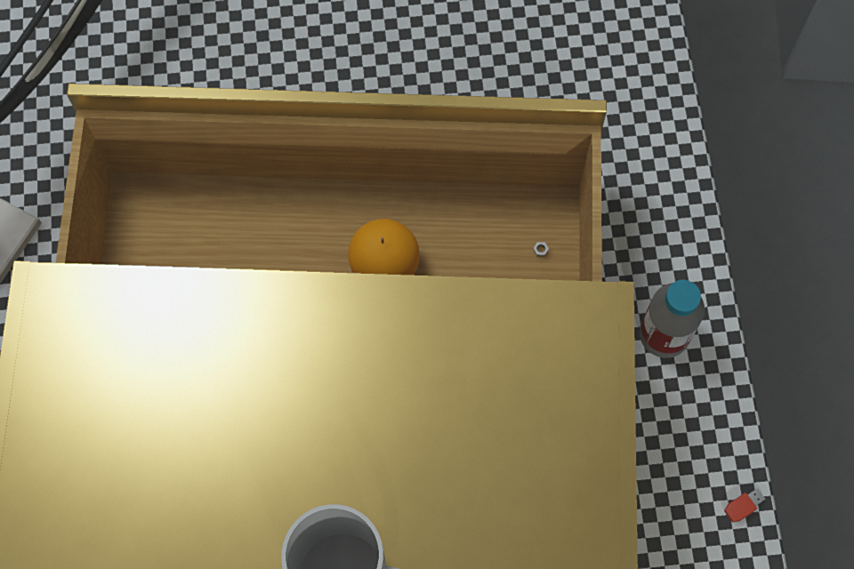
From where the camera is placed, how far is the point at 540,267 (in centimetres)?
135.6

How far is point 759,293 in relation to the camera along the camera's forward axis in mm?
2199

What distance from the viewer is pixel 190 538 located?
1.105m

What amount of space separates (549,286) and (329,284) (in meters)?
0.184

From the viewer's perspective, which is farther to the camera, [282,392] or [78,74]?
[78,74]

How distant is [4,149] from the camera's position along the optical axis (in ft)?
4.655

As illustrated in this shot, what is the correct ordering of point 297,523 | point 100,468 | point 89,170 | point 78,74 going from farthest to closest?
point 78,74 → point 89,170 → point 100,468 → point 297,523

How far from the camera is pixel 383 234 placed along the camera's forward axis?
51.24 inches

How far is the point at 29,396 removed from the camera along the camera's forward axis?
1145mm

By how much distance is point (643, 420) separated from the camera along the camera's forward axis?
132.0 centimetres

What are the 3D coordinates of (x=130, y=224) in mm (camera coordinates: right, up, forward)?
(-291, 59, 1373)

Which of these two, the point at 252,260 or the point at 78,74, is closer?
the point at 252,260

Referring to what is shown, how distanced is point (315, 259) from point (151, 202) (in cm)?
17.4

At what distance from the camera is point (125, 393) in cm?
114.5

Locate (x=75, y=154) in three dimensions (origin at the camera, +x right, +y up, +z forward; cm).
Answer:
(-31.8, 11.8, 126.7)

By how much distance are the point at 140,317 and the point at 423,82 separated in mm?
432

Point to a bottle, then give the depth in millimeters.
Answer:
(672, 318), 1259 millimeters

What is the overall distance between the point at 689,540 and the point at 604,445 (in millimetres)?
209
